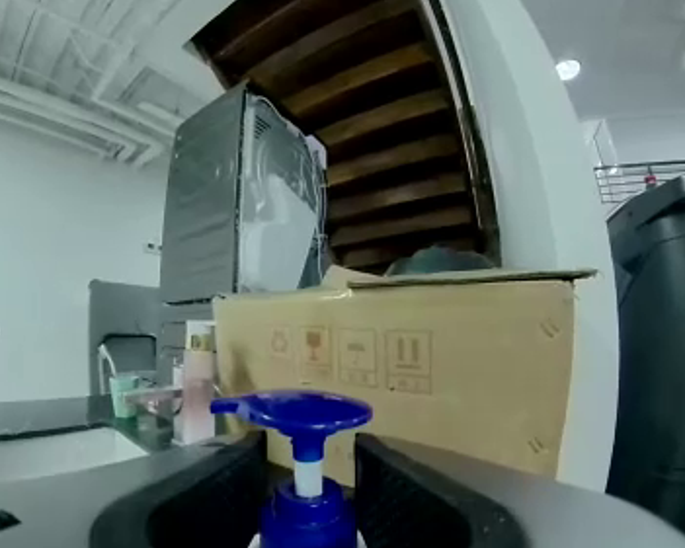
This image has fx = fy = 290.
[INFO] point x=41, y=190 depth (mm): 1558
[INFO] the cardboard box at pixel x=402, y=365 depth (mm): 311
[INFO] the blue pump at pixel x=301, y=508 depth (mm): 78
